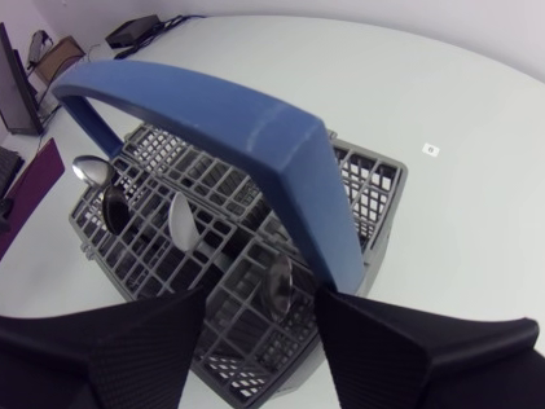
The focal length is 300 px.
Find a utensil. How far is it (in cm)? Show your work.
Position in the image: (277, 284)
Edge pixels: (275, 256), (275, 321)
Apparent size = 321 - 256 = 65 px
True size: about 3.1 cm
Depth = focal length * true size / apparent size = 300 * 3.1 / 65 = 14.3 cm
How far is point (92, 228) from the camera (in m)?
0.198
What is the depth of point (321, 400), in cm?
19.9
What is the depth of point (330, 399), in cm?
19.7
